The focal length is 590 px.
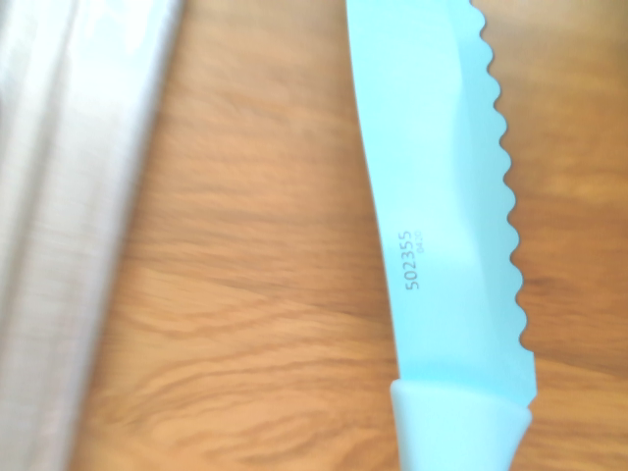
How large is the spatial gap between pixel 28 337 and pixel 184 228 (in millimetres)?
56

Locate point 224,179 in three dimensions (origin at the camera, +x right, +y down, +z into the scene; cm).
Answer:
(-3.0, -1.7, 19.7)

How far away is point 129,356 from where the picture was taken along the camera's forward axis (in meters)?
0.194

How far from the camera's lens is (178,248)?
196 mm

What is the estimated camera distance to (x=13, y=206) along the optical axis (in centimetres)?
18.1

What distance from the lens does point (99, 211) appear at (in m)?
0.187

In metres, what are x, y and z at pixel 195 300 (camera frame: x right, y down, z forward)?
(-0.039, 0.023, 0.195)

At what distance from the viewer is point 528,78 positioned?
0.200 metres

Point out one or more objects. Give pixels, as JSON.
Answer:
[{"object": "blade", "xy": [443, 216]}]

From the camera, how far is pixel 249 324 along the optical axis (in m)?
0.195

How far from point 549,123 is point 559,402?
0.091m

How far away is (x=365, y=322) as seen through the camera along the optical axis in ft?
0.639

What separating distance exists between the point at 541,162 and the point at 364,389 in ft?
0.310

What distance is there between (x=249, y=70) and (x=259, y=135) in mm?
22

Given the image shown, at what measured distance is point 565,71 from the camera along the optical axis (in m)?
0.200
